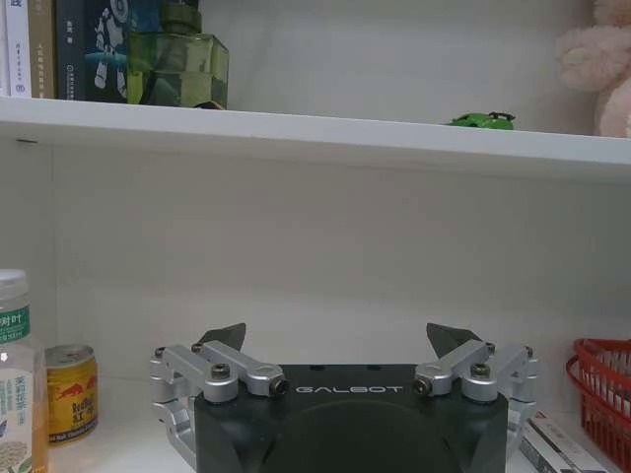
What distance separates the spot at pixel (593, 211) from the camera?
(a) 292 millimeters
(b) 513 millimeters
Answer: b
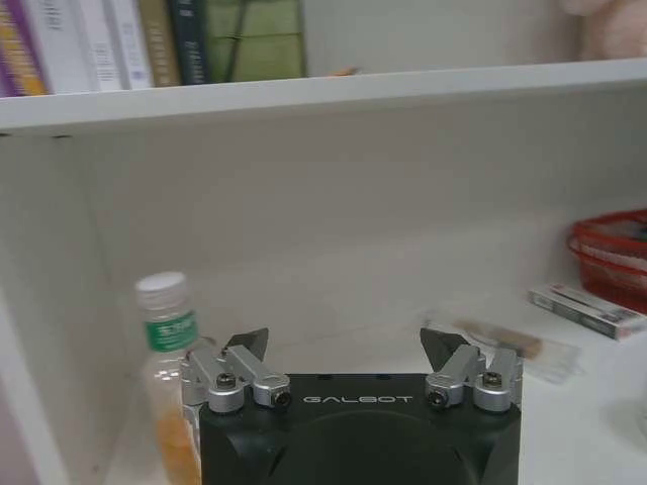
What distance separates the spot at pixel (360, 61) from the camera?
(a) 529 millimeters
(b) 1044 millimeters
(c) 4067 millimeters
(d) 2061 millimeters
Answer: a
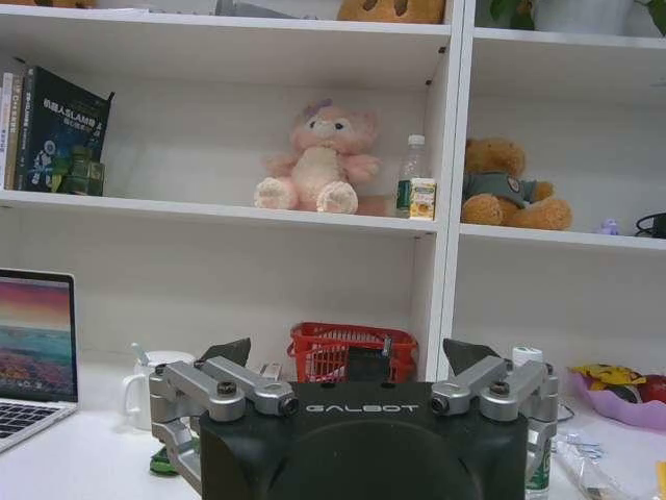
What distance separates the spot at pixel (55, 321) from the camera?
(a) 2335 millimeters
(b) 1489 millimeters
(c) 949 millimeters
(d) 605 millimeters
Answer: d
